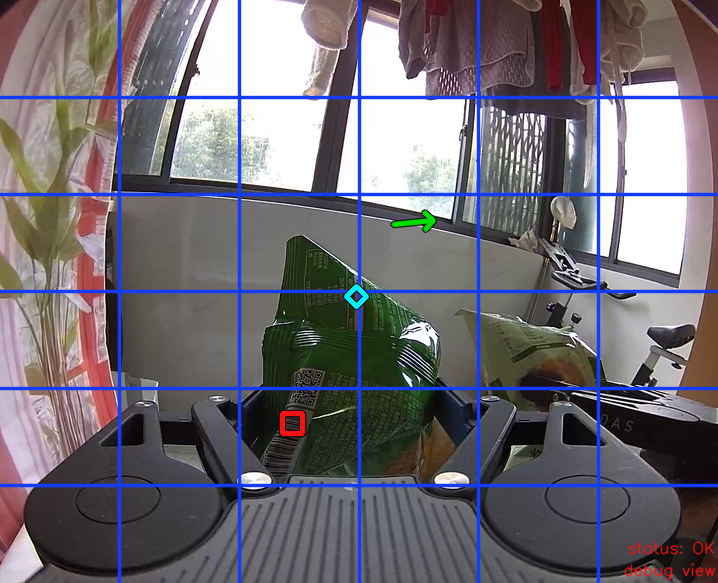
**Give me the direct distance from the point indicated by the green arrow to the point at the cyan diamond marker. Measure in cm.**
161.6 centimetres

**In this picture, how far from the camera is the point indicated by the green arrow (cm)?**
163.6 centimetres

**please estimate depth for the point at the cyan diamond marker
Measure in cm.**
13.0 centimetres

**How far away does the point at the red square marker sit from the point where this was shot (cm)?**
10.6 centimetres

